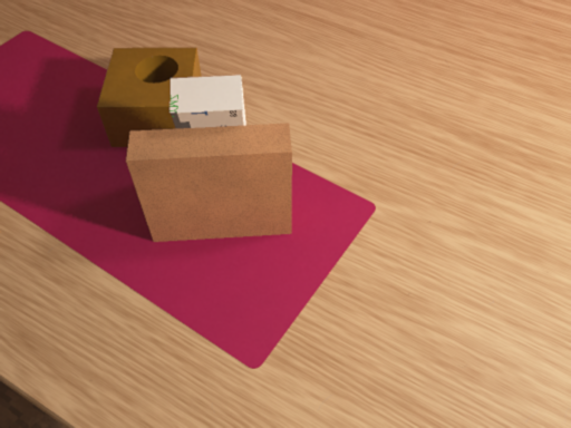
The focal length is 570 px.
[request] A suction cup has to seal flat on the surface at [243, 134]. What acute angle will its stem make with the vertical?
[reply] about 0 deg
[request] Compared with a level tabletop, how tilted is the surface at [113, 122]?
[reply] about 90 deg
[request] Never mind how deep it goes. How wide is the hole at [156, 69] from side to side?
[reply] about 0.047 metres
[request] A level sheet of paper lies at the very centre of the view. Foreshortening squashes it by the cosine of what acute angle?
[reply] about 37 deg
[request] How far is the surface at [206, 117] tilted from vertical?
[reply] about 16 deg
